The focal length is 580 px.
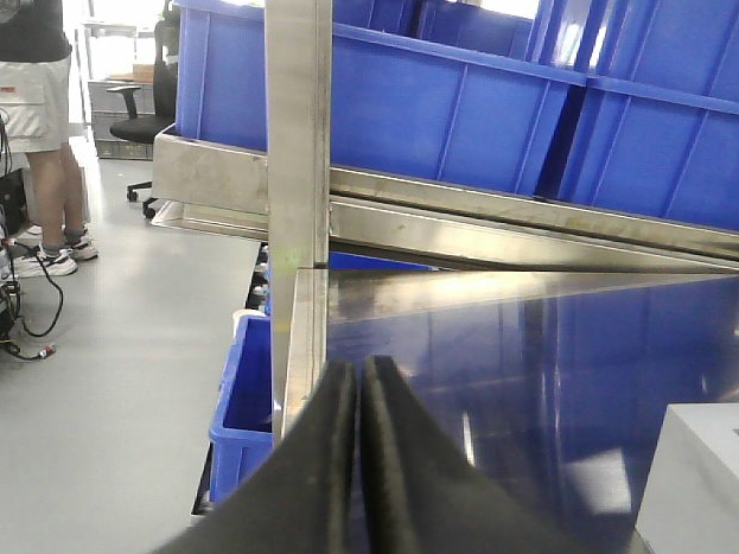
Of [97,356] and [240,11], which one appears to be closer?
[240,11]

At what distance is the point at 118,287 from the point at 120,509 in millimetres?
1199

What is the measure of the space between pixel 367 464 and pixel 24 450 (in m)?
1.657

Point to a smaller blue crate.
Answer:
(247, 396)

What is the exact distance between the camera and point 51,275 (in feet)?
7.823

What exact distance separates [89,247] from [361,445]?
274.9cm

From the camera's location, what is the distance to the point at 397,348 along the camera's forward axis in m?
0.491

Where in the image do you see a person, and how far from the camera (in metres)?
(33, 99), 2.136 metres

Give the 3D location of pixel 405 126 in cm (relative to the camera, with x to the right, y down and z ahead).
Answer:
(4.3, -18.1, 69.7)

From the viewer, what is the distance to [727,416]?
0.952 ft

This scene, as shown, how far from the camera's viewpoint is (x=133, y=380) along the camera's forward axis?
1.770 metres

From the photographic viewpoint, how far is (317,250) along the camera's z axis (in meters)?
0.637

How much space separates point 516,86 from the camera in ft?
2.237

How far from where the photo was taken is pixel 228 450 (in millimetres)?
791

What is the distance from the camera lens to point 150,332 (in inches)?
79.86

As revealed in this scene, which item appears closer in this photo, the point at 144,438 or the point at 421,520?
the point at 421,520

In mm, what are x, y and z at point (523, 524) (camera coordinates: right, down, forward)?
(17, 28, 67)

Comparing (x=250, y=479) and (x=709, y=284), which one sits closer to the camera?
(x=250, y=479)

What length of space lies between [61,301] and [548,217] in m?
2.023
